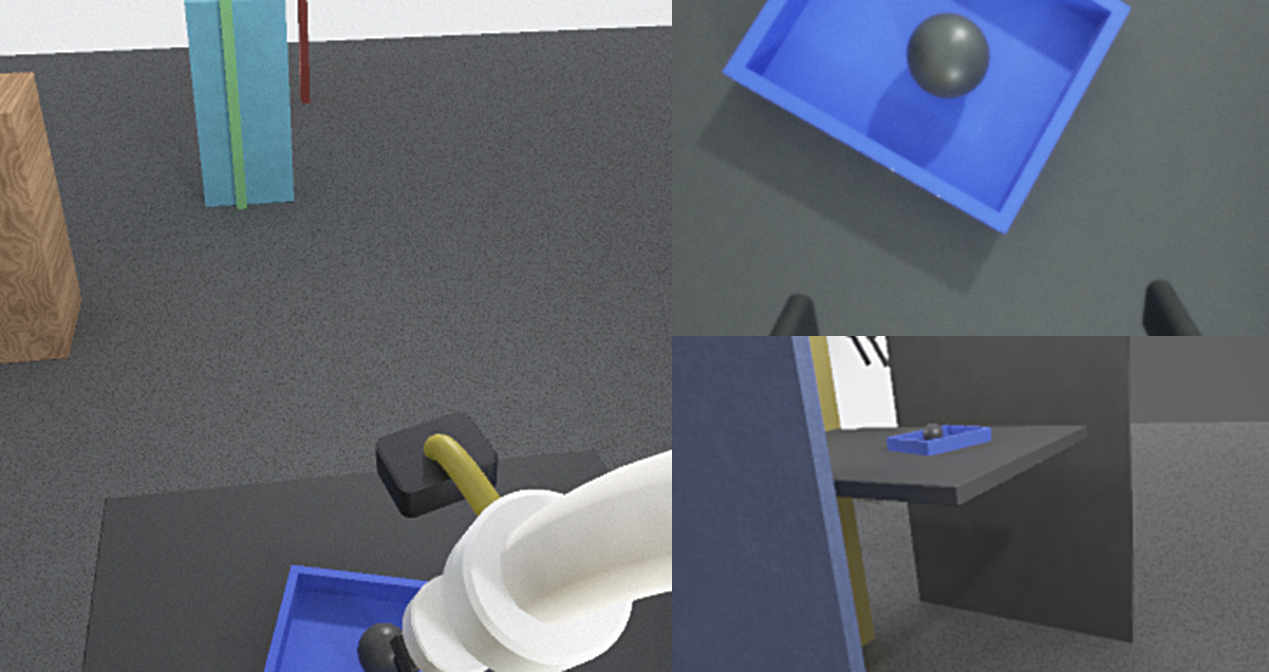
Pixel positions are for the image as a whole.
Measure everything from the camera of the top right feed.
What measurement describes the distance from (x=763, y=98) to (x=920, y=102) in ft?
0.277

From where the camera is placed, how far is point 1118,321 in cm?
28.2

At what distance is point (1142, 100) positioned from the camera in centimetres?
29.2

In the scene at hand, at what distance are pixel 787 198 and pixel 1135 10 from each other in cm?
22.4

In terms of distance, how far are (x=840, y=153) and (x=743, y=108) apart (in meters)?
0.056

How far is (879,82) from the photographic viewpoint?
0.278 m

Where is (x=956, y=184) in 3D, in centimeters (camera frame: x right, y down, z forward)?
(-0.8, 0.9, 27.7)

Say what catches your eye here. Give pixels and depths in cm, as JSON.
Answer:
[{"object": "tray", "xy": [868, 86], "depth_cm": 27.7}, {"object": "ball", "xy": [948, 54], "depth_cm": 23.9}]

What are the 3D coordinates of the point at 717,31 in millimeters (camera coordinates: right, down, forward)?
(-136, -73, 276)

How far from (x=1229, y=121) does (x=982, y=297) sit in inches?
6.93

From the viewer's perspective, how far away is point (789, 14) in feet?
0.868

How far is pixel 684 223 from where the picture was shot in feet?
0.878

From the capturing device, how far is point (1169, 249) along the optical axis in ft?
0.942

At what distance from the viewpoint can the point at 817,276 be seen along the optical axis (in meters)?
0.271

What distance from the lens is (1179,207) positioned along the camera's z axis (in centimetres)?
28.9
